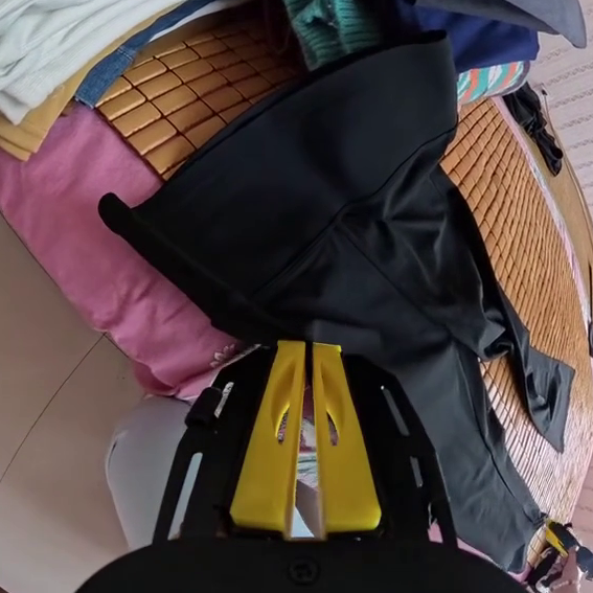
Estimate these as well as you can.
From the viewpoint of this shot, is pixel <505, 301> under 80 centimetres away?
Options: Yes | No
Yes
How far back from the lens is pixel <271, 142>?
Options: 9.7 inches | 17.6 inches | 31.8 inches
9.7 inches
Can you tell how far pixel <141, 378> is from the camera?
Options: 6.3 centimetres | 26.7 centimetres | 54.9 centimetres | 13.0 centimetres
26.7 centimetres
